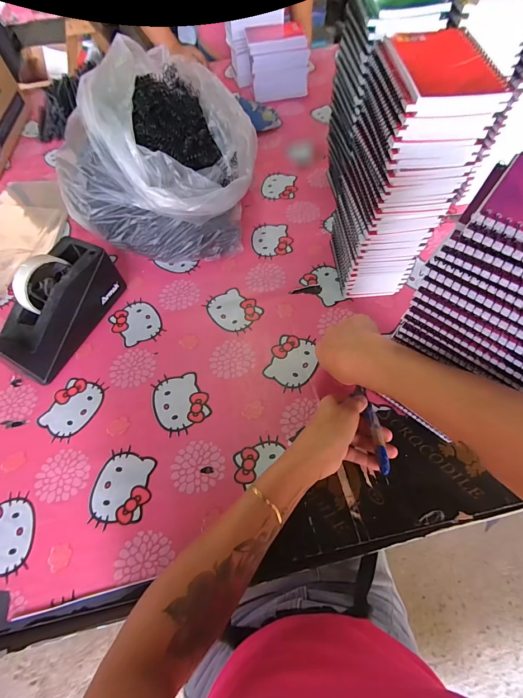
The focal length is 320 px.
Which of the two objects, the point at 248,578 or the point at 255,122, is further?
the point at 255,122

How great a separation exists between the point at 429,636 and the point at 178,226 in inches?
54.93

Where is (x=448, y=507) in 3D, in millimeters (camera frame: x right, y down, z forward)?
(221, 186, 376)

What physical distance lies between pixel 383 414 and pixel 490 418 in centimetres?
19.2

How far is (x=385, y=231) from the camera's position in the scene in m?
0.41

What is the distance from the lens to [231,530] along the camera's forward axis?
30.4 cm

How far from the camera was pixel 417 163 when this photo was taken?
32.9 centimetres

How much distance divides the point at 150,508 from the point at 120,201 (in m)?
0.43

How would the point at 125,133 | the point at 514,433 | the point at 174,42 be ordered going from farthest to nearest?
the point at 174,42 > the point at 125,133 > the point at 514,433

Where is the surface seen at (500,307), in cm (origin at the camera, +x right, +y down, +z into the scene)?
(17.7, -3.0, 23.6)

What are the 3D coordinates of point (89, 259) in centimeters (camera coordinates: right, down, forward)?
(-25.2, -13.0, 46.7)

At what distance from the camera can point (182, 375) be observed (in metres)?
0.47

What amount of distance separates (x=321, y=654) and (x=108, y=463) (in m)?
0.31

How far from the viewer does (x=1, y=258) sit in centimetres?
61.2

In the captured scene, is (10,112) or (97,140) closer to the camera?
(97,140)

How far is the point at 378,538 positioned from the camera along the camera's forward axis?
36.6cm

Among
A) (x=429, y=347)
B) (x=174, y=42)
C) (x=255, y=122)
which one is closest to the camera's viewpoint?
(x=429, y=347)

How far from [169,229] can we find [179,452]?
349 mm

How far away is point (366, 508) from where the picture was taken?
1.247ft

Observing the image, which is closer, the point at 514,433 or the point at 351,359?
the point at 514,433

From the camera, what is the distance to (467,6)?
1.208 feet

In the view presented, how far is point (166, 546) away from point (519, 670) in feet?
4.38

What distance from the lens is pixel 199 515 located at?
15.02 inches
